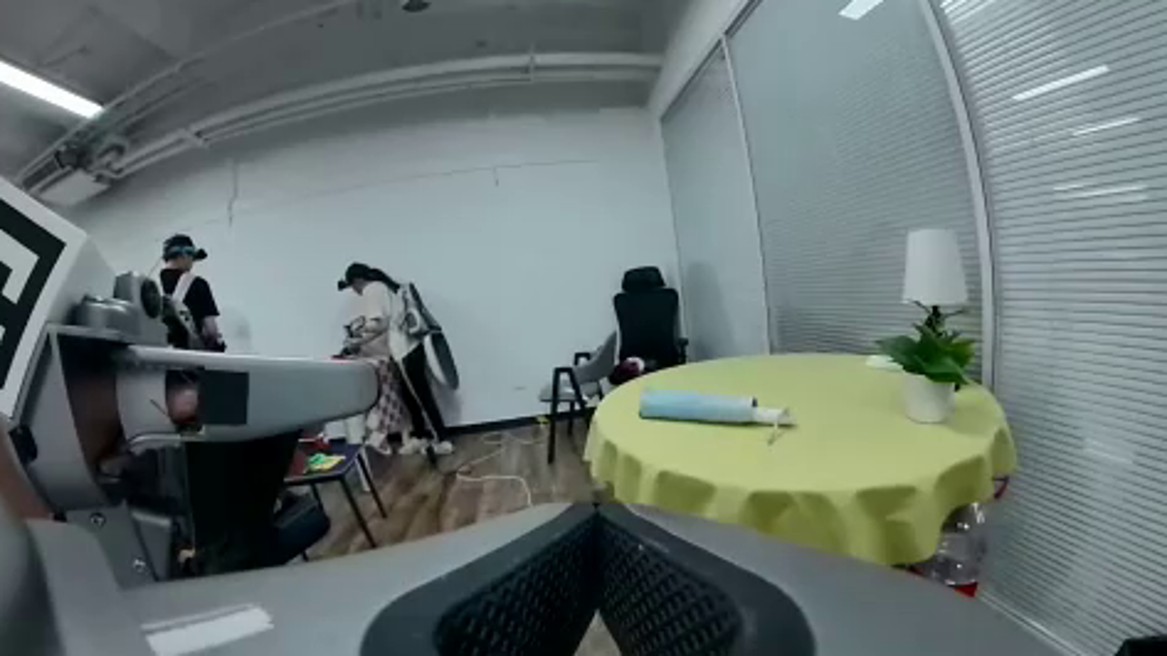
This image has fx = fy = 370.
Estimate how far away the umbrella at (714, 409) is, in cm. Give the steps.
Physical span ≈ 31.8 cm
Opposite edges: (639, 403), (787, 415)
Apparent span = √((787 − 639)² + (415 − 403)²) = 148 px
Distance from the camera = focal length × physical span / apparent span = 370 × 31.8 / 148 = 79.5 cm
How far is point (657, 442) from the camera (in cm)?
70.6
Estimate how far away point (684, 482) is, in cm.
56.2
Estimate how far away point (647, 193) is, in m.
3.052
